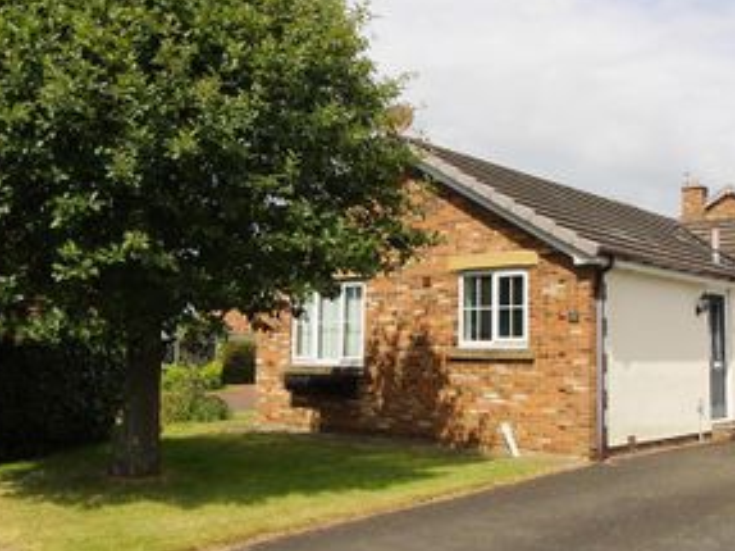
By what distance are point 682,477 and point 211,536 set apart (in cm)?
658

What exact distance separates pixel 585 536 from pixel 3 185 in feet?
22.5

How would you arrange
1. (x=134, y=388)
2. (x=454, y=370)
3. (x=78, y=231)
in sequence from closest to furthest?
1. (x=78, y=231)
2. (x=134, y=388)
3. (x=454, y=370)

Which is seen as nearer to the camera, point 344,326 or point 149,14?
point 149,14

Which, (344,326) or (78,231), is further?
(344,326)

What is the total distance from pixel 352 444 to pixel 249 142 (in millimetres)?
7092

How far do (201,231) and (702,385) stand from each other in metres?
10.5

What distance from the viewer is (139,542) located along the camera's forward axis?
27.5 ft

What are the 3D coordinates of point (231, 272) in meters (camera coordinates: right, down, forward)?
(-1.53, -0.01, 10.17)

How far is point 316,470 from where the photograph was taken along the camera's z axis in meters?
12.4

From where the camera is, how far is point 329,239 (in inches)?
398

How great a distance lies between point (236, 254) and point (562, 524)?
4712 mm

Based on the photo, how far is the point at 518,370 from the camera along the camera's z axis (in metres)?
14.0

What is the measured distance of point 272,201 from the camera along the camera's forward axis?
1018 cm

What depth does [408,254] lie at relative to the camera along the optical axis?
12.3 m

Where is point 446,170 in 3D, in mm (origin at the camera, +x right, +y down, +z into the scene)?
(1428, -1830, 15233)

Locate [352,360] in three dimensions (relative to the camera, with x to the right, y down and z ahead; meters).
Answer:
(-0.26, 1.66, 16.79)

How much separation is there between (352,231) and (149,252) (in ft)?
8.69

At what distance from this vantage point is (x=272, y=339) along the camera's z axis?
61.1 feet

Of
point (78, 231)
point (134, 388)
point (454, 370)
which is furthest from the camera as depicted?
point (454, 370)

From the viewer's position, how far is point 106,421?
52.5 ft

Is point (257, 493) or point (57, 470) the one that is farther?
point (57, 470)

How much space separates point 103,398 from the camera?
629 inches
